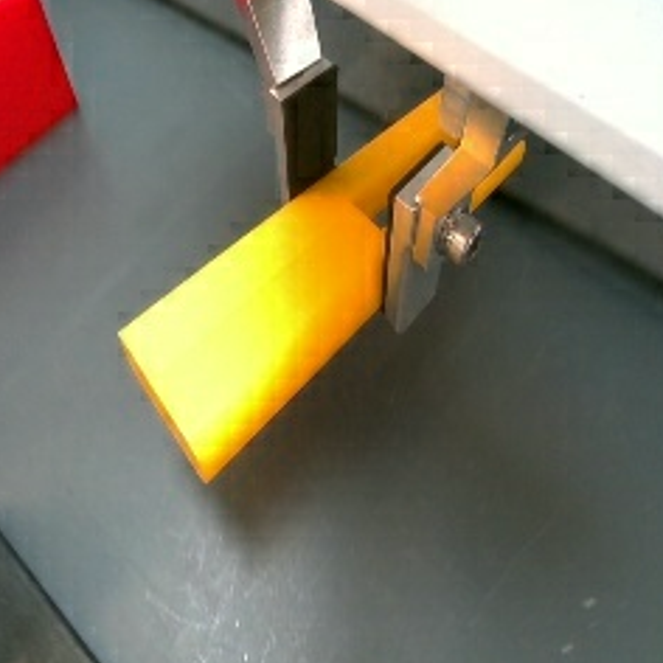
Work out how far the point at <445, 535> is from the camera's viewpoint. In centimeters, please. 14.1 centimetres.
What's the depth to the point at <625, 358> in centimeters? 17.5 centimetres.
What depth does the camera see the point at <439, 498> at in centimeters? 14.7 centimetres.
What's the camera depth reading for the point at <299, 355> in centimeters? 11.9 centimetres.
camera to the point at <436, 119> distance pls
In centimeters, please. 17.0 centimetres.
Is the camera more than 20 centimetres away from the point at <271, 80>? Answer yes or no. No.
How far would I have to move to get from the point at <155, 375> to the point at <625, 358> in a straight line in centimeters? 17.5 centimetres.
Tell me how far into the scene the point at <155, 375> sits, measured from the camera. In centimeters, please. 11.0 centimetres.
